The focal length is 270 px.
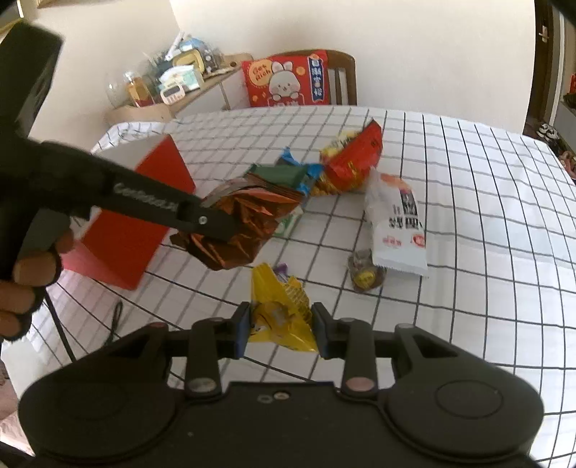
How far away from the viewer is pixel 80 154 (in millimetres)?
76

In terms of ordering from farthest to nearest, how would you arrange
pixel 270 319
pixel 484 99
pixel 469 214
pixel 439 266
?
pixel 484 99, pixel 469 214, pixel 439 266, pixel 270 319

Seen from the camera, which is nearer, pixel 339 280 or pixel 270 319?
pixel 270 319

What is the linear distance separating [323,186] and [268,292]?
229 mm

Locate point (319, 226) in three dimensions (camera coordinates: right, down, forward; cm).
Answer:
(4.3, -2.2, 31.3)

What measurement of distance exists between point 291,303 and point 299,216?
0.212 m

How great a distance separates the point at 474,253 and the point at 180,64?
114.4 centimetres

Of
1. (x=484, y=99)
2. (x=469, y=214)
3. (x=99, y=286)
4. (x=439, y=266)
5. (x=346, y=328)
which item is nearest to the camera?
(x=346, y=328)

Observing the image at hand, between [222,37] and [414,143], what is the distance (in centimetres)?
111.0

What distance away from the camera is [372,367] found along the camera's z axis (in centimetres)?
6.3

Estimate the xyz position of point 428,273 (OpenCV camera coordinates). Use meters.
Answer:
(0.146, 0.028, 0.241)

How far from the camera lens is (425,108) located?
93.3cm

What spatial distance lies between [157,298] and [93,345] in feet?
0.391

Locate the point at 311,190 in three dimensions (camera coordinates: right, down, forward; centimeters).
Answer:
(3.6, -7.0, 33.8)

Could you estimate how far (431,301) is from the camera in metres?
0.223

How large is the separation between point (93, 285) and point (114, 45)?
0.987 meters

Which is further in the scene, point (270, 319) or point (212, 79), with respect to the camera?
point (212, 79)

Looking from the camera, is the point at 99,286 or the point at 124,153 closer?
the point at 99,286

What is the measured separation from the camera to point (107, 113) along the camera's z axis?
73.9cm

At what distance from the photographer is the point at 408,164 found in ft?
1.158

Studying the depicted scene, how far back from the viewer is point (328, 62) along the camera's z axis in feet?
2.922

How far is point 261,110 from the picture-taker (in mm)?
583

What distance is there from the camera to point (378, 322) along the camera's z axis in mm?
225
